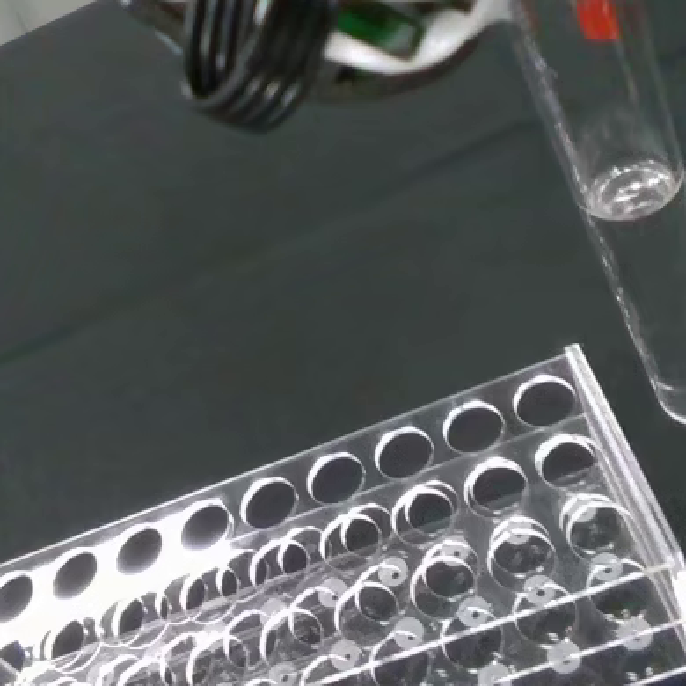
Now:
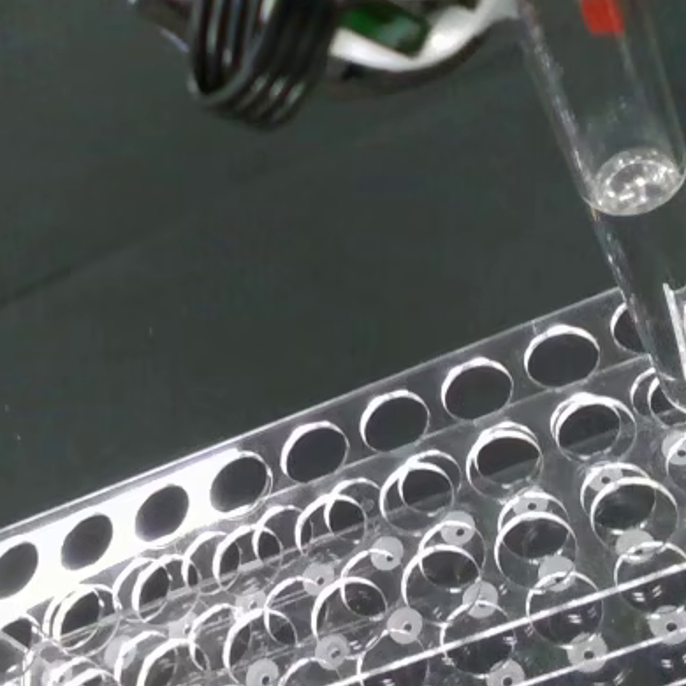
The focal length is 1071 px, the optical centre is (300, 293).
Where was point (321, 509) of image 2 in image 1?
[274, 551]
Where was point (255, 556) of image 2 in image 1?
[219, 592]
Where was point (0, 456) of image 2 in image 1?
out of view
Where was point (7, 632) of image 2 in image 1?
[2, 656]
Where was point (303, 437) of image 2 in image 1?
[260, 489]
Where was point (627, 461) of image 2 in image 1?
[529, 516]
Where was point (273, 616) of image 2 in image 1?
[232, 643]
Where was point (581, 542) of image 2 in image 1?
[485, 583]
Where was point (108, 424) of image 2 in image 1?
[95, 474]
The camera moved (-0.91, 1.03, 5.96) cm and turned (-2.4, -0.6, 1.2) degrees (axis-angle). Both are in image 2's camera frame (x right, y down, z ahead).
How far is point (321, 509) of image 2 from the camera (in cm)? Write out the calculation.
Match in image 1: (274, 551)
Lens distortion: small
Without the rotation = (274, 551) rotated by (2.4, 0.6, -1.2) degrees = (290, 504)
Parallax in x = 290 - 321 = -31 px
Pixels from centre = 290 - 300 = -10 px
Depth = (focal length * move right - pixels from centre * move ahead) / parallax = (1071 * (-0.91) - (-10) * 5.96) / (-31) = (-974.61 - (-59.6)) / (-31) = -915.01 / (-31) = 29.5 cm
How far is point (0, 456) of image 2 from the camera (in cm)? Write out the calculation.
Match in image 1: out of view, so can't triangulate
Estimated depth: about 43.5 cm
